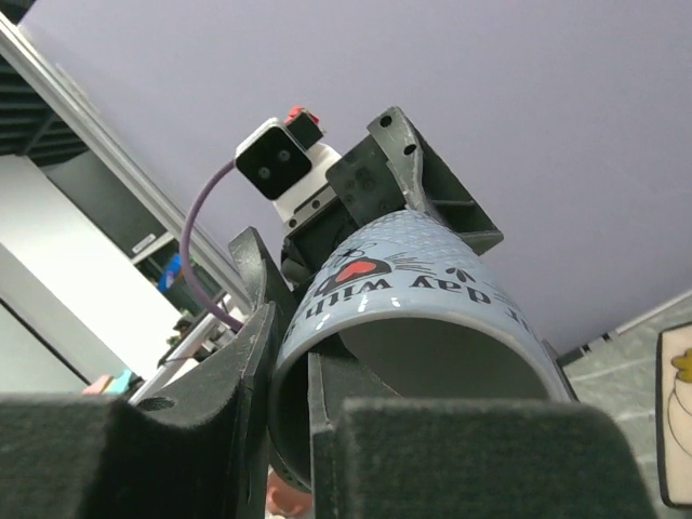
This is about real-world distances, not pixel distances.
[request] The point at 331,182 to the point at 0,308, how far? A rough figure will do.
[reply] about 4.08 m
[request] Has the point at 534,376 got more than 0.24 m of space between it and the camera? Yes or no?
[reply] no
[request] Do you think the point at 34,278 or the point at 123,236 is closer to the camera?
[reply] the point at 34,278
